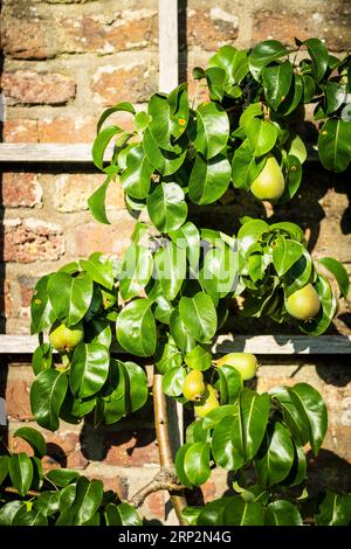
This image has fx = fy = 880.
Need depth of the brown branch @ x=165, y=443 from the camera. 1.26 m, roughly.
Quick one: the green leaf @ x=310, y=412 nearer the lens than the red brick @ x=107, y=32? Answer yes or no. yes
How far away from the viewer does the pear fruit @ x=269, y=181 sit? 1.17 m or so.
Tell me how far into the scene pixel x=25, y=152 sits, measured from the camera. 1.29 m, roughly.
